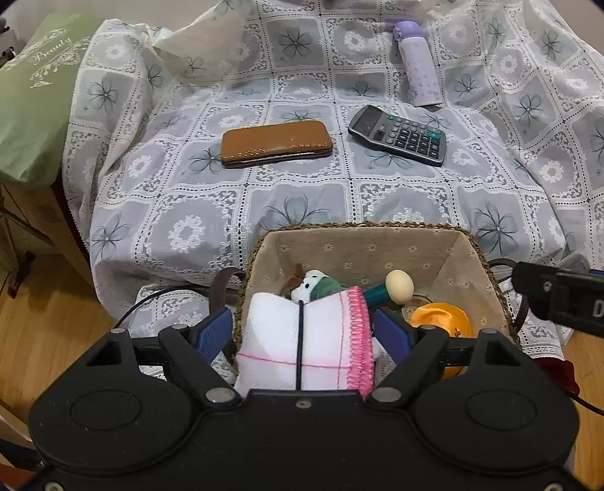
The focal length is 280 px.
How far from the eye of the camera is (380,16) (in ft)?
1.36

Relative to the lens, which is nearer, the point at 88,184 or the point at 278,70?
the point at 88,184

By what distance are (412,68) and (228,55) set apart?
0.38 metres

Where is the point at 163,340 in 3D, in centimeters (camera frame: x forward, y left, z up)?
(8.4, 4.8, -3.2)

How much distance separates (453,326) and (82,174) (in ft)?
1.67

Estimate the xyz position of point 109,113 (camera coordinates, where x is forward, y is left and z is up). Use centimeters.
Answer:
(34.2, 32.0, 21.9)

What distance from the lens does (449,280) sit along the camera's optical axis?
0.29m

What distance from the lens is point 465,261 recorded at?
269 millimetres

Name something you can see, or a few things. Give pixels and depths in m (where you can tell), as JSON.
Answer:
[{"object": "grey calculator", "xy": [398, 134], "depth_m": 0.383}, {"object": "green cushion", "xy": [34, 98]}, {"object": "brown leather case", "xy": [275, 143], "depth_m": 0.358}, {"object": "flowered lace cloth", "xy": [302, 204]}, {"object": "small white-and-green plush toy", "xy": [317, 283], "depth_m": 0.270}, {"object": "lined wicker basket", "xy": [362, 249], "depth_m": 0.291}]

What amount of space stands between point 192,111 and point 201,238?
334 mm

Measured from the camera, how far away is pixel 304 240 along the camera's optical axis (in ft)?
0.93

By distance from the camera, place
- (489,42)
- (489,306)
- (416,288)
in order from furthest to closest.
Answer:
(489,42)
(416,288)
(489,306)

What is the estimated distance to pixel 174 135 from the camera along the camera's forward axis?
0.41 m

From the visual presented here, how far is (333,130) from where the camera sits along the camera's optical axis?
1.371ft

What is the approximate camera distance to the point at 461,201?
29.7 cm

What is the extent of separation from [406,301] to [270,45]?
53.7 centimetres

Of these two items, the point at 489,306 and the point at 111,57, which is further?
the point at 111,57

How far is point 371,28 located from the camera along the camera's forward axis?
0.44 metres
